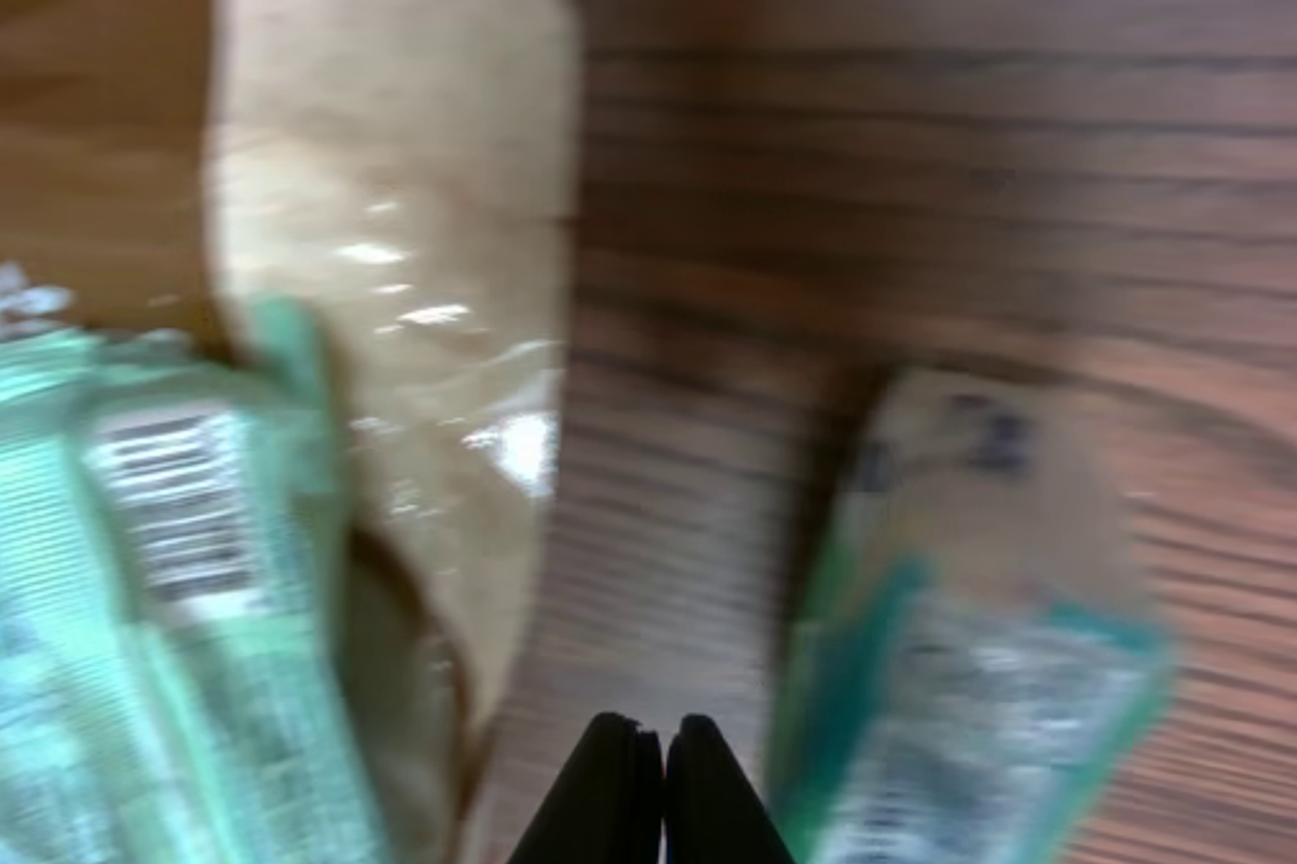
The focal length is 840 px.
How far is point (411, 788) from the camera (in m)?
0.131
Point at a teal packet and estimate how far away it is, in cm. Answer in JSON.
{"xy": [975, 693], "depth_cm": 7.1}
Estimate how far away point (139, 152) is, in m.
0.105
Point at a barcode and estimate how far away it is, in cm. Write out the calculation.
Location: (170, 460)
Opposite edges: (163, 419), (193, 599)
Size in the image = sqrt((193 - 163)^2 + (599 - 419)^2) = 182 px
Real size ≈ 2.3 cm
Depth = focal length * real size / size in the image = 840 * 2.3 / 182 = 10.6 cm
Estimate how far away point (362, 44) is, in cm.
10.5
